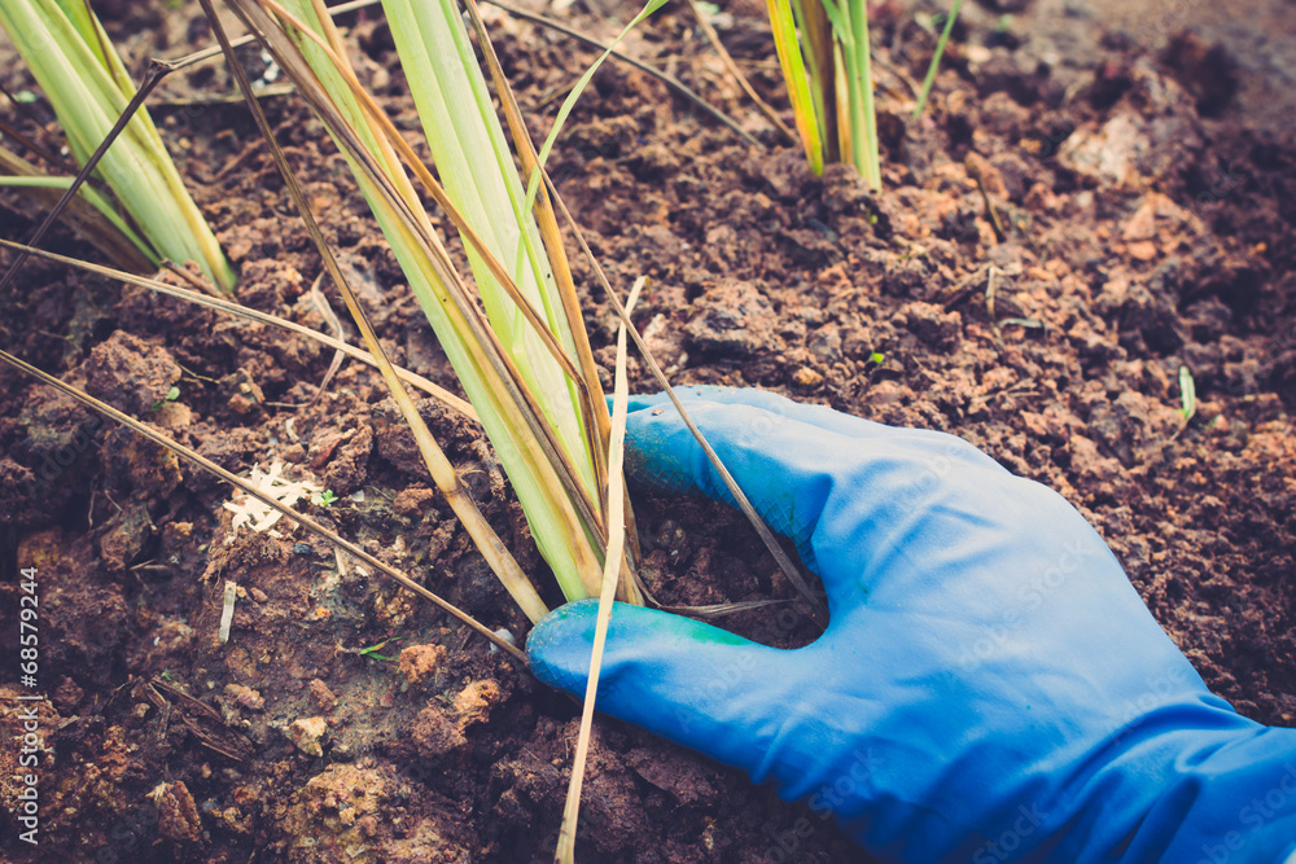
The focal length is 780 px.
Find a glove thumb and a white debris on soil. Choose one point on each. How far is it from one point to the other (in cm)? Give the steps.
Glove thumb: at (669, 678), depth ≈ 17.4 cm
White debris on soil: at (275, 491), depth ≈ 19.3 cm
Gap in the image plane ≈ 10.5 cm
Depth gap = 19.3 - 17.4 = 1.9 cm
Straight-line distance = √(gap in the image plane² + depth gap²) = √(10.5² + 1.9²) = 10.7 cm
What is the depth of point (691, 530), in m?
0.20
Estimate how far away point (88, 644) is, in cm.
18.8
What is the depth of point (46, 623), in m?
0.19
